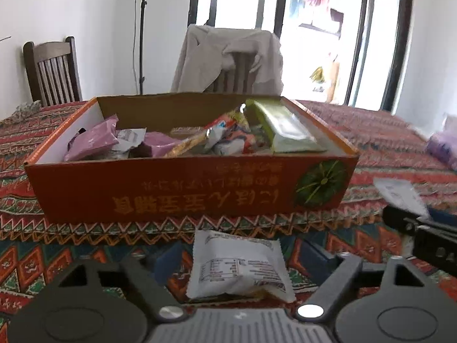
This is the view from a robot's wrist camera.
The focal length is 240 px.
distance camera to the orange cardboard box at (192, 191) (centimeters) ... 20.2
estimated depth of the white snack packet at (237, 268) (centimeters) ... 15.0
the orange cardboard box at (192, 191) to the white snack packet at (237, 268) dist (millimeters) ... 81
